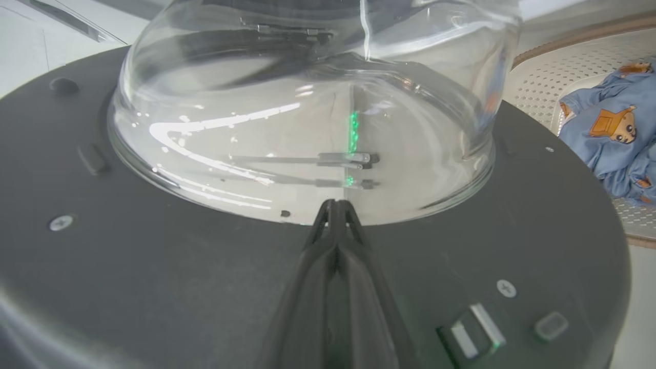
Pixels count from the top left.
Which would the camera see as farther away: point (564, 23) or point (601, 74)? point (601, 74)
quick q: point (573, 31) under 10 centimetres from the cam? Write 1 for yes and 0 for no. 0
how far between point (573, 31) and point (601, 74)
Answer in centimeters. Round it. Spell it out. nine centimetres
